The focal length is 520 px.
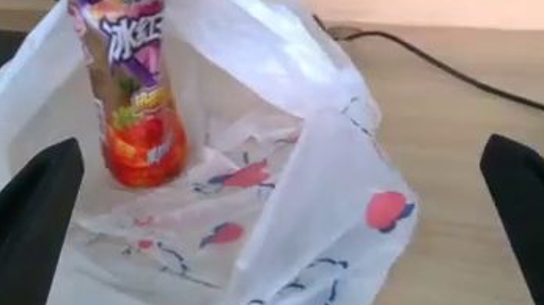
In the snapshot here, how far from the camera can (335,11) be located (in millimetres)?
636

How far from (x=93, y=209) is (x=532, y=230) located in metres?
0.307

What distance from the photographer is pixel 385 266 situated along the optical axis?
280 mm

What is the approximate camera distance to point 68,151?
114 mm

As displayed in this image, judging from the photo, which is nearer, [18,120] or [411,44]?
[18,120]

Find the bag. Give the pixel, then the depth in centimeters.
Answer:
[250, 253], 28.1 centimeters

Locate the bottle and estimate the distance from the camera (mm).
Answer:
(121, 41), 317 mm

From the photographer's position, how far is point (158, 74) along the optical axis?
1.123ft

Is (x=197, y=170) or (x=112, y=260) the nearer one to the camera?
(x=112, y=260)

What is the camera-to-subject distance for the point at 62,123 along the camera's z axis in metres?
0.378

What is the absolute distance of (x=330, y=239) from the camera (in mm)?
274

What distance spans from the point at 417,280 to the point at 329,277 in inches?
2.39

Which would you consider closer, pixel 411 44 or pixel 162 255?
pixel 162 255

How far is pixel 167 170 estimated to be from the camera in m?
0.376

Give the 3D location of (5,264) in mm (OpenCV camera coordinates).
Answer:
(-43, 18, 80)

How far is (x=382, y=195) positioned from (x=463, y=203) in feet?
0.290

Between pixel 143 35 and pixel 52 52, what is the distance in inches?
3.07

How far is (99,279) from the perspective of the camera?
281 millimetres

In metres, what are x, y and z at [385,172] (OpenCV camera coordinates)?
(0.066, 0.012, 0.300)
